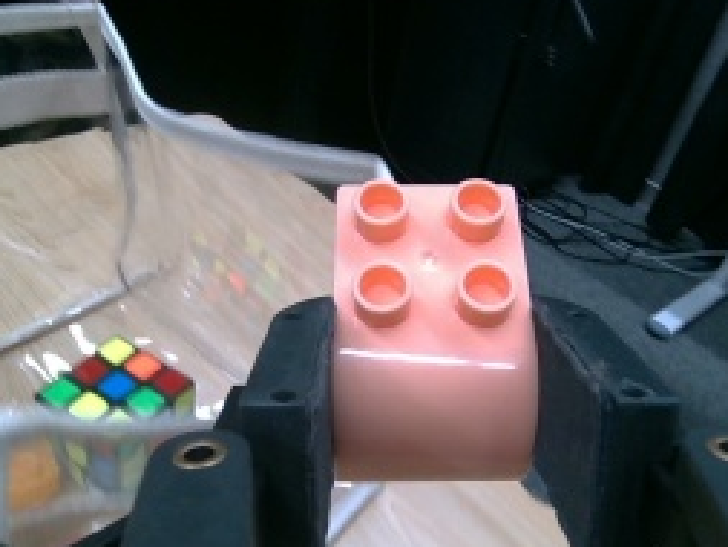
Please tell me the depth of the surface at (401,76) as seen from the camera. About 66.7 in.
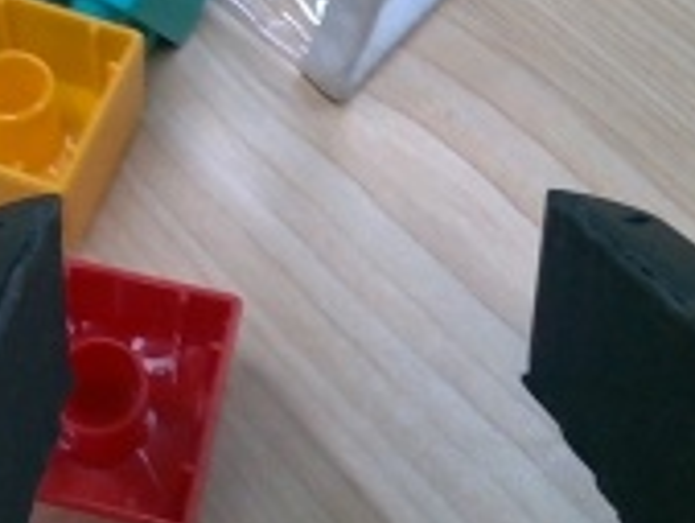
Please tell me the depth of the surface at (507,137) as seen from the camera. About 6.7 in.
